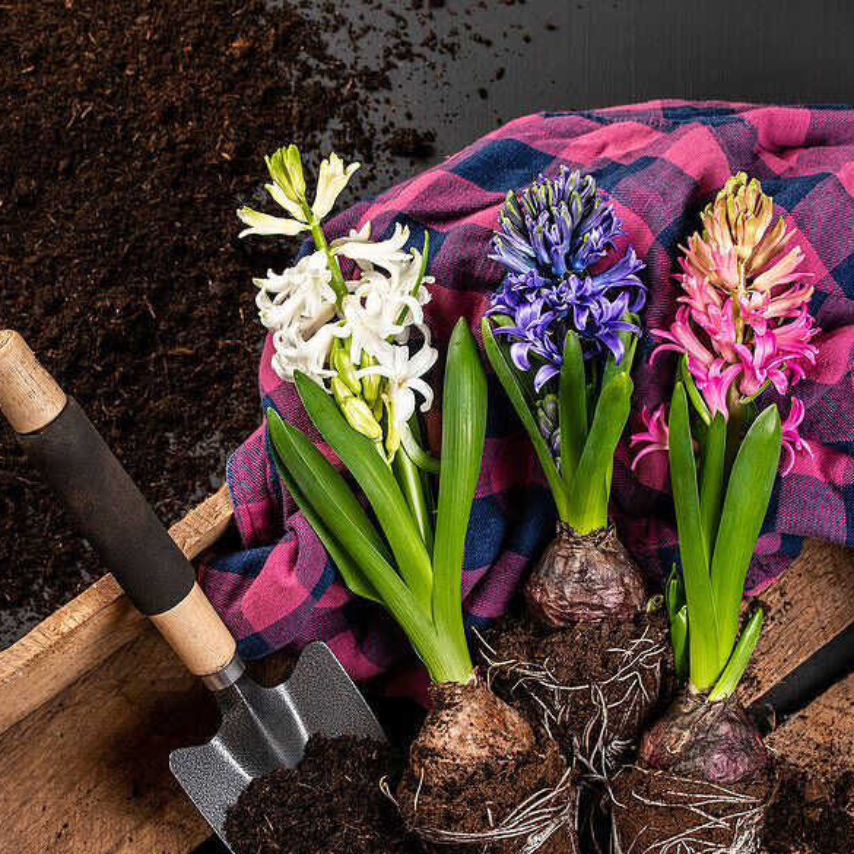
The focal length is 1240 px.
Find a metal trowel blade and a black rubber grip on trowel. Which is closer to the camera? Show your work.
Metal trowel blade: pixel (272, 732), depth: about 61.7 cm
Black rubber grip on trowel: pixel (110, 511), depth: about 53.6 cm
Depths: 53.6 < 61.7
Closer to the camera: black rubber grip on trowel
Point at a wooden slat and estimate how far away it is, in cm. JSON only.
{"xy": [799, 634], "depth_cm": 65.5}
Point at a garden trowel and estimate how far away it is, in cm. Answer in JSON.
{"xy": [168, 591], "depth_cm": 56.1}
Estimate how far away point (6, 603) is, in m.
0.706
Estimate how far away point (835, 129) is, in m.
0.682
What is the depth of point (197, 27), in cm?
72.8
